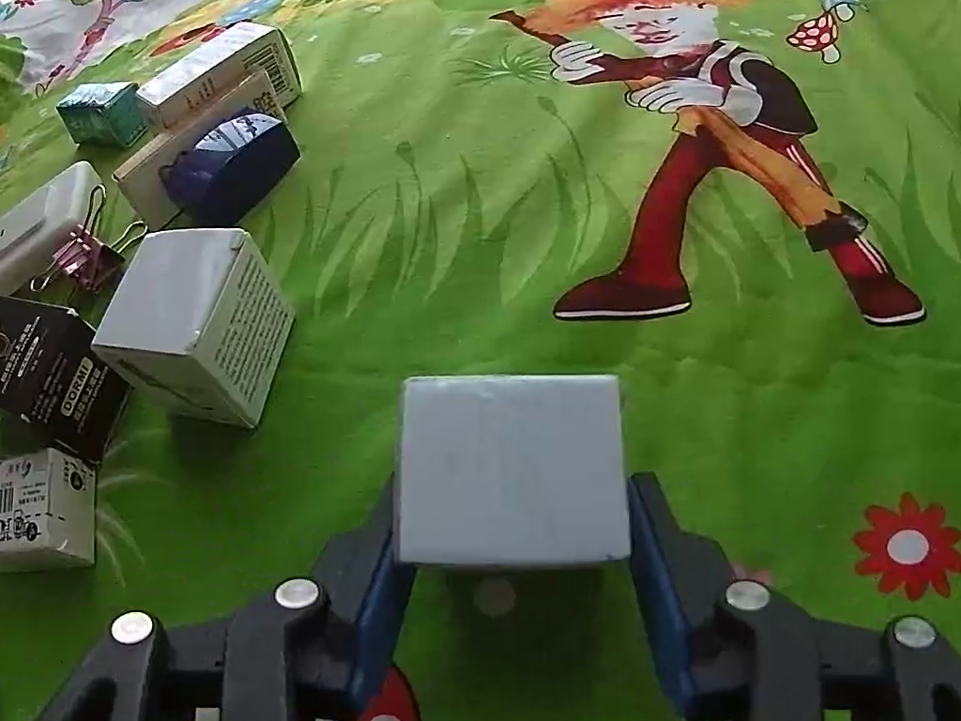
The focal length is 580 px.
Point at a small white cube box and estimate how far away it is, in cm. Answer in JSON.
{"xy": [512, 469], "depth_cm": 9.6}
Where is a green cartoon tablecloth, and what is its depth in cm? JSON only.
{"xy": [705, 237], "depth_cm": 17.8}
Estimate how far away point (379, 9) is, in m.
0.300
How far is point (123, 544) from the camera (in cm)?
13.7
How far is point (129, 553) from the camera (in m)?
0.136
